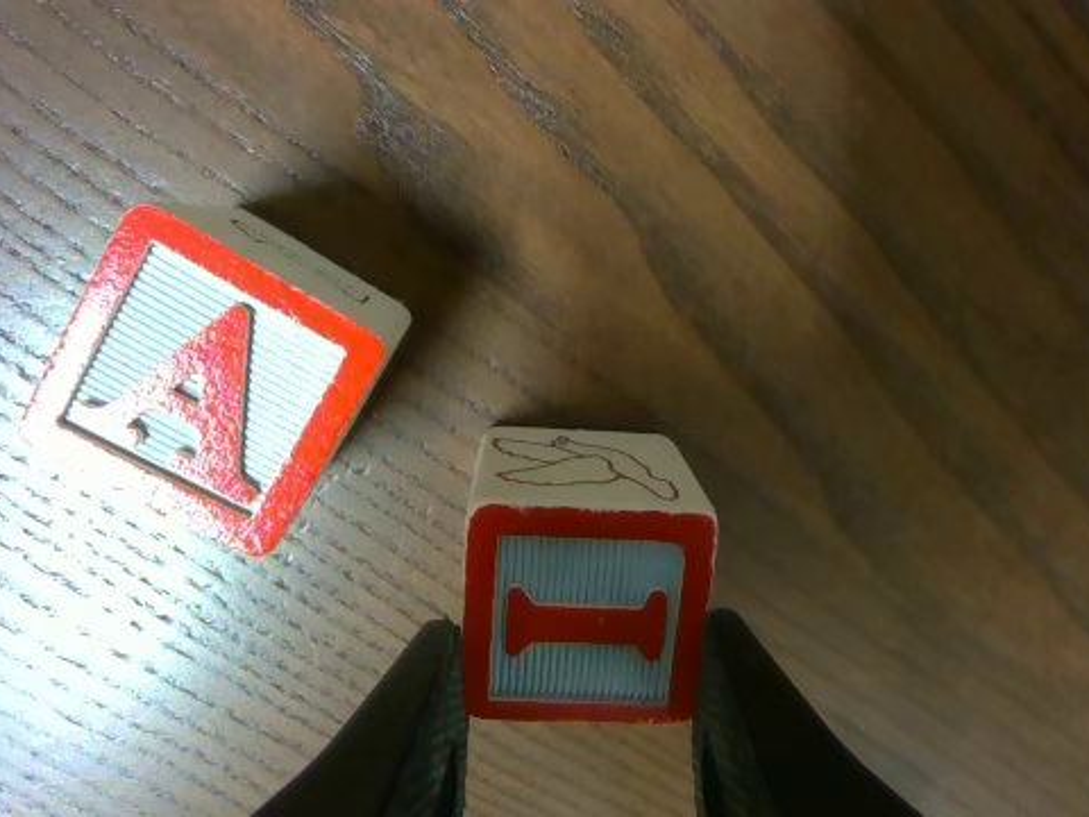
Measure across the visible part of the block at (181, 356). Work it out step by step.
Real span ≈ 3.0 cm
Edges: (83, 299), (336, 446)
Apparent span = √((336 − 83)² + (446 − 299)²) = 293 px
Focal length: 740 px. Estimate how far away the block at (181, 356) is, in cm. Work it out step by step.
Depth = focal length × real span / apparent span = 740 × 3.0 / 293 = 7.6 cm
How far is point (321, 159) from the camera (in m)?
0.103
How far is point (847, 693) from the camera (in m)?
0.134
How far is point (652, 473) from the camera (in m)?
0.100
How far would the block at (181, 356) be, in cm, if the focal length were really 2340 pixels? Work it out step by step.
Depth = focal length × real span / apparent span = 2340 × 3.0 / 293 = 24.0 cm
